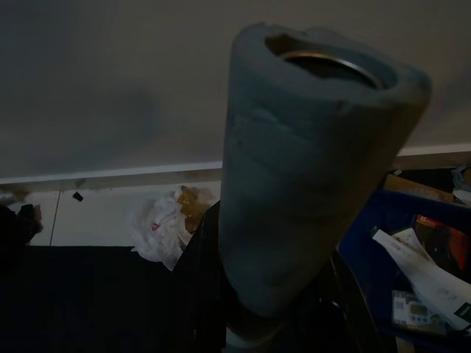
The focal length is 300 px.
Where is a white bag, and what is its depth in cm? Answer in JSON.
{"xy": [160, 237], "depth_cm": 58.7}
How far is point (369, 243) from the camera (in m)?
0.546
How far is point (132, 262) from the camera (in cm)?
63.2
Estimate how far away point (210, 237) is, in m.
0.074
